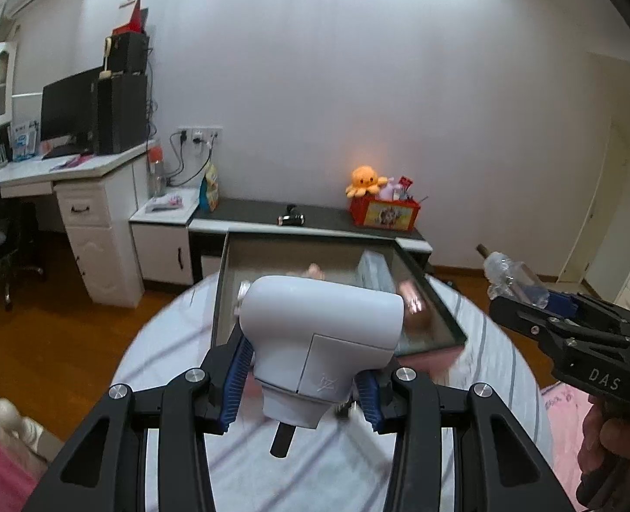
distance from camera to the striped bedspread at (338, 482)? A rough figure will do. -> 0.17m, roughly.
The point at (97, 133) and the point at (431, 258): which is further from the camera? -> the point at (431, 258)
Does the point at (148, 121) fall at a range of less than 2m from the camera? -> Yes
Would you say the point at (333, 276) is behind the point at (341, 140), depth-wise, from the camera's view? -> No
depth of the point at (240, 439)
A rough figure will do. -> It's roughly 0.19m from the lens.
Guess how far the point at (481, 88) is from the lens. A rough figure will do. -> 1.16m.
